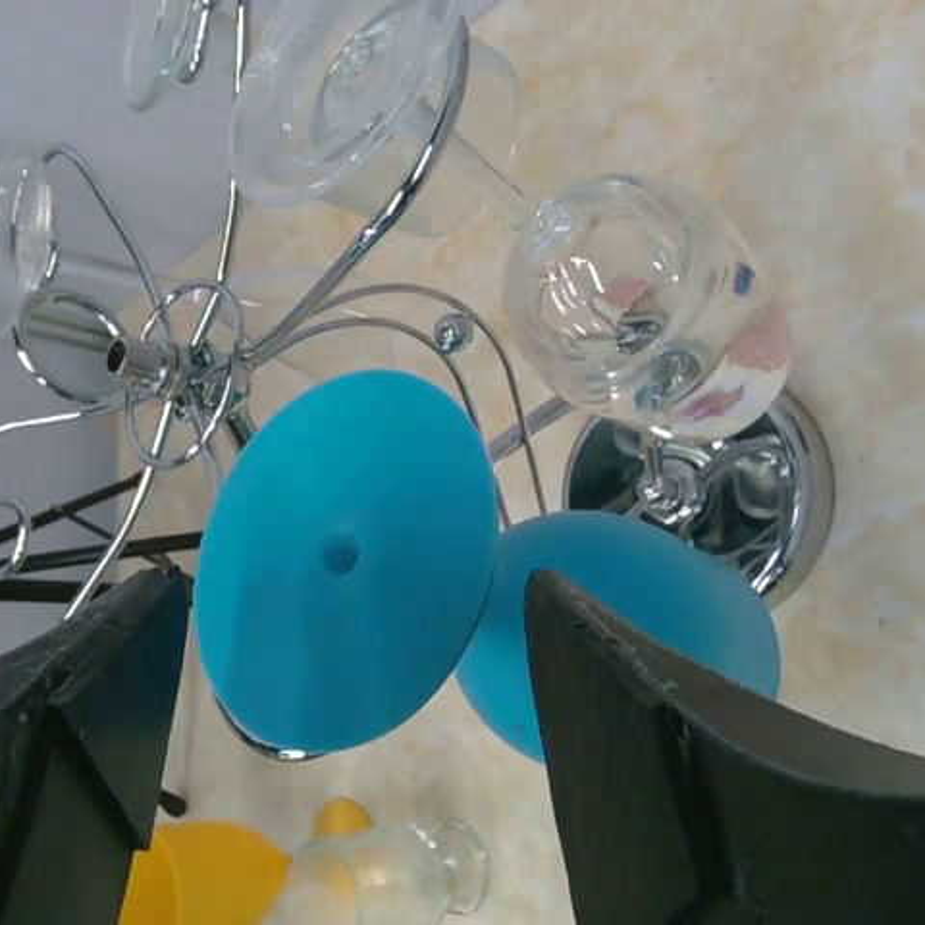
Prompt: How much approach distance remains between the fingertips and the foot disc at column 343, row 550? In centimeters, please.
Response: Around 1.4 centimeters to go.

